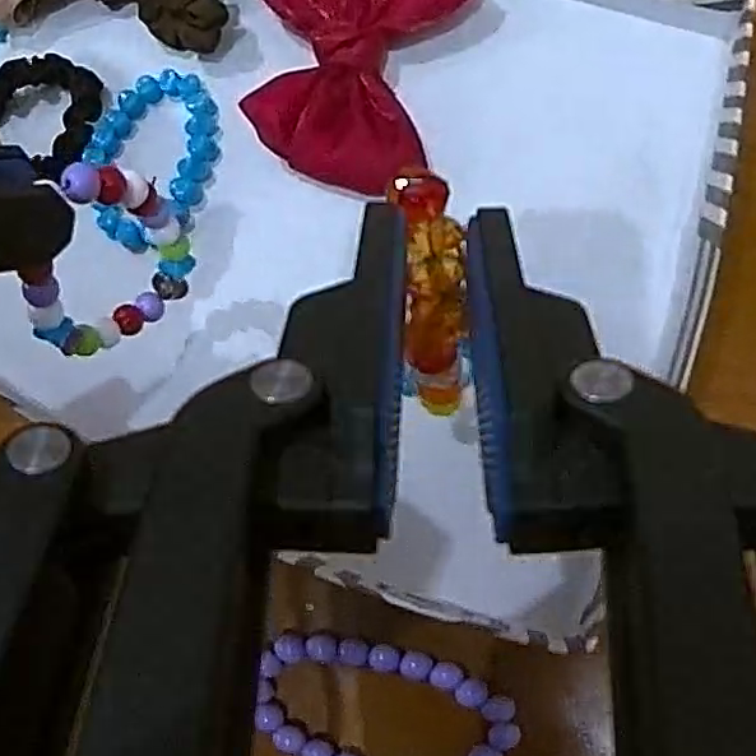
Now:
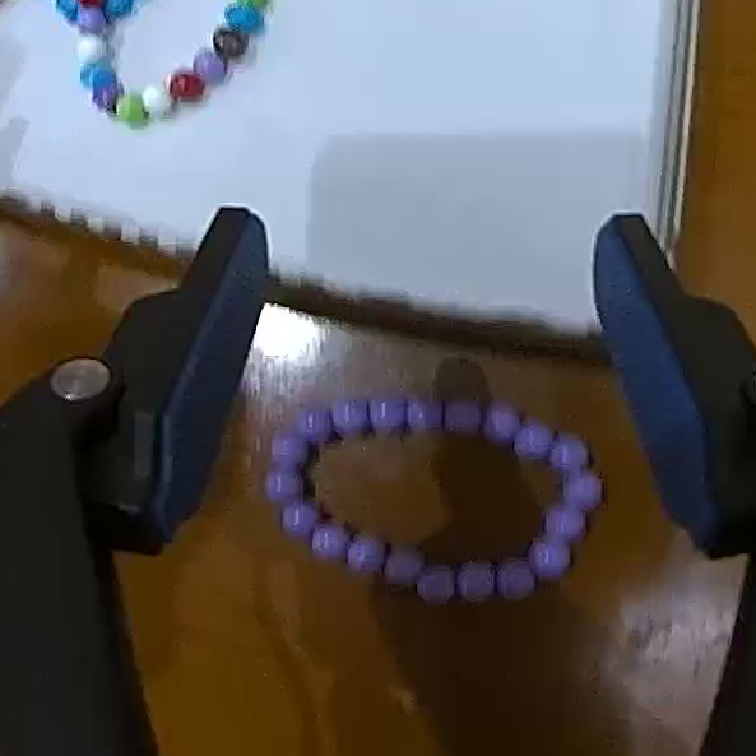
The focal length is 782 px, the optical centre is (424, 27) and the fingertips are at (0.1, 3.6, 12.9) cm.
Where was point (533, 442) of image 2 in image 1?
[470, 695]
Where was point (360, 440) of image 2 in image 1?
[326, 667]
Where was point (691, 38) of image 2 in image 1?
[688, 363]
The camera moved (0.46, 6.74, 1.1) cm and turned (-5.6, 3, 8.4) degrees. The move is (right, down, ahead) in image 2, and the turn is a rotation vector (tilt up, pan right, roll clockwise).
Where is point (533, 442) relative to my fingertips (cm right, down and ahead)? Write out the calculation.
Same point in image 1: (470, 695)
Lens distortion: too large to triangulate
Depth by eye ≈ 16.2 cm
Right of the camera ≈ 2.5 cm
Down from the camera ≈ 9.7 cm
From the fingertips = (right, down, depth) - fingertips = (2.5, 9.7, 16.2) - (0.1, 3.6, 12.9) = (2.4, 6.1, 3.3) cm
Between the fingers? no
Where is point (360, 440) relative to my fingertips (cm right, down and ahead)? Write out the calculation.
Same point in image 1: (326, 667)
Lens distortion: too large to triangulate
Depth by eye ≈ 17.1 cm
Right of the camera ≈ -1.6 cm
Down from the camera ≈ 10.1 cm
From the fingertips = (right, down, depth) - fingertips = (-1.6, 10.1, 17.1) - (0.1, 3.6, 12.9) = (-1.7, 6.5, 4.2) cm
Between the fingers? no
